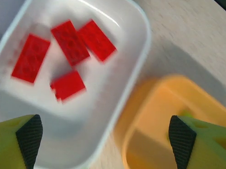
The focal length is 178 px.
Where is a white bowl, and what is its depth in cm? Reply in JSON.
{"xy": [114, 87], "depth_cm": 26.7}
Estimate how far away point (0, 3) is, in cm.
24.6
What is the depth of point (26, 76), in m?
0.24
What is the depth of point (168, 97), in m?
0.33
